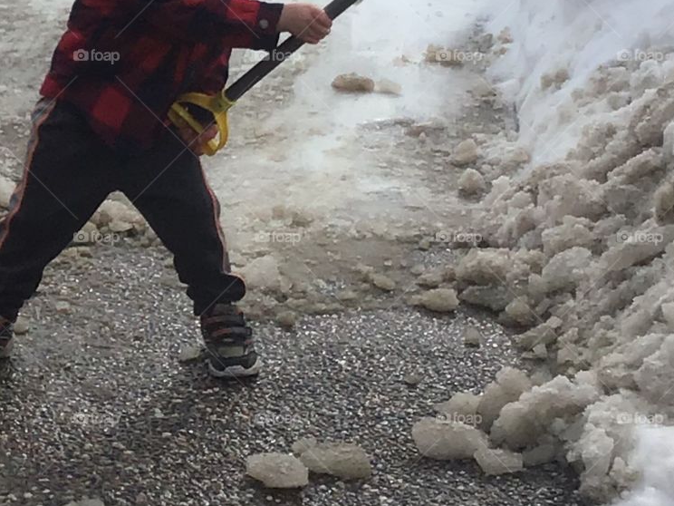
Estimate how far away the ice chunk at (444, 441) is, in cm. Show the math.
Edges: (411, 434), (486, 444)
Physical span ≈ 15.6 cm
Span in the image = √((486 - 411)² + (444 - 434)²) = 76 px
Focal length ≈ 1310 px
Depth = focal length × physical span / span in the image = 1310 × 15.6 / 76 = 268.9 cm
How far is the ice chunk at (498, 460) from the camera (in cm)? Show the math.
Edges: (475, 461), (523, 461)
Physical span ≈ 9.7 cm
Span in the image = 523 - 475 = 48 px
Depth = focal length × physical span / span in the image = 1310 × 9.7 / 48 = 264.7 cm
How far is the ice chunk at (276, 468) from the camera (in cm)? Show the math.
Edges: (245, 470), (308, 470)
Physical span ≈ 12.7 cm
Span in the image = 308 - 245 = 63 px
Depth = focal length × physical span / span in the image = 1310 × 12.7 / 63 = 264.1 cm
